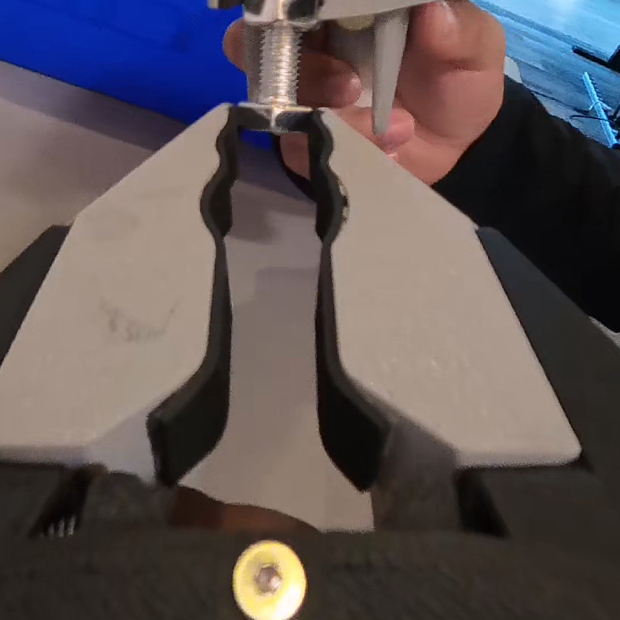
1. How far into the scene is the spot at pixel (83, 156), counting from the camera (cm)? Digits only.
31.9
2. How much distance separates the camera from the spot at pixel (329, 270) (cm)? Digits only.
8.9
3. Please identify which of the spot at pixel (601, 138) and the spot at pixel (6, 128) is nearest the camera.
spot at pixel (6, 128)
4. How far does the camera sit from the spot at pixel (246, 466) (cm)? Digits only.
24.8
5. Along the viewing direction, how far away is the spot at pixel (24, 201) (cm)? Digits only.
28.3
